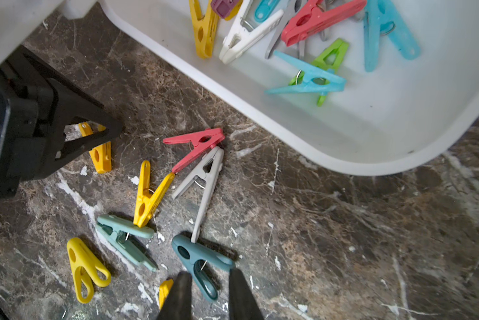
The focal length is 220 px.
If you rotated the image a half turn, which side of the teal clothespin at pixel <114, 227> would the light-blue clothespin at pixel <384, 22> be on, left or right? left
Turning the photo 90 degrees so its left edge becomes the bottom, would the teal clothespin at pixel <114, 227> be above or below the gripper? below
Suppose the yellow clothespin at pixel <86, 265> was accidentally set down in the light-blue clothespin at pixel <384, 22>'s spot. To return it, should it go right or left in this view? left
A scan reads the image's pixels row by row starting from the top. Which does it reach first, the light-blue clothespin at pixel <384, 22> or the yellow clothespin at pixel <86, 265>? the light-blue clothespin
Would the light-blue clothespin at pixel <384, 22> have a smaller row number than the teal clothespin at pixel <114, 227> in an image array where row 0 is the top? yes
